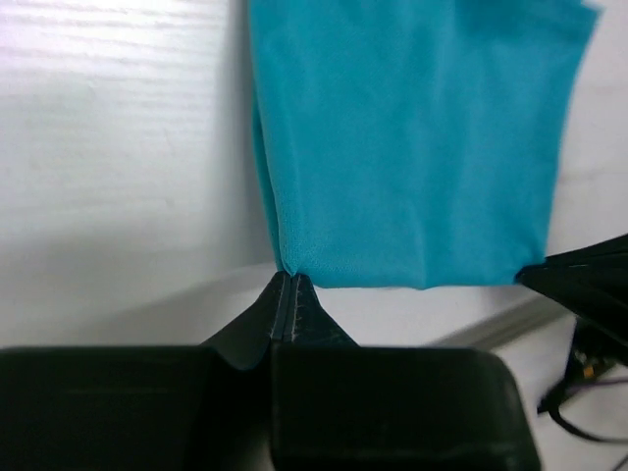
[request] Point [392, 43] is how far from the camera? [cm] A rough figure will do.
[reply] 20 cm.
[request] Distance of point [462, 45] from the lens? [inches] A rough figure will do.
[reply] 9 in.
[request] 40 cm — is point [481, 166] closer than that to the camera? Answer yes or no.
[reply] Yes.
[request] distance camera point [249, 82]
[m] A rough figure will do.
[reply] 0.17 m.
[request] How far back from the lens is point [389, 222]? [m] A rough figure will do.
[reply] 0.23 m.
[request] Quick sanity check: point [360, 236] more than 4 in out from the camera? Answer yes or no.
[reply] Yes.
